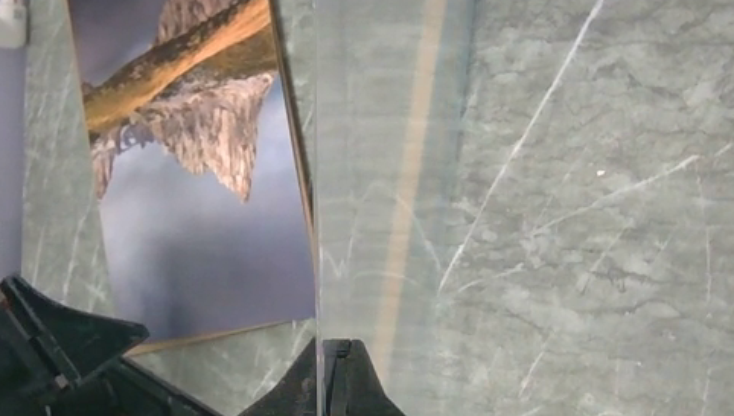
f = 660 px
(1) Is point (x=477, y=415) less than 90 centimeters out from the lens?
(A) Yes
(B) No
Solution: A
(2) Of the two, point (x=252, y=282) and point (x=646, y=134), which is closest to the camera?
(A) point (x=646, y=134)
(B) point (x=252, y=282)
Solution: A
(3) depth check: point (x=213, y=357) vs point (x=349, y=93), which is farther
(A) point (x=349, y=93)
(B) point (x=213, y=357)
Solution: B
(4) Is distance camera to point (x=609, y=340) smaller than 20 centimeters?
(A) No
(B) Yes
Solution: A
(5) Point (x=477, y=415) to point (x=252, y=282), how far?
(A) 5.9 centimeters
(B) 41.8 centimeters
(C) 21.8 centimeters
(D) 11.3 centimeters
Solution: C
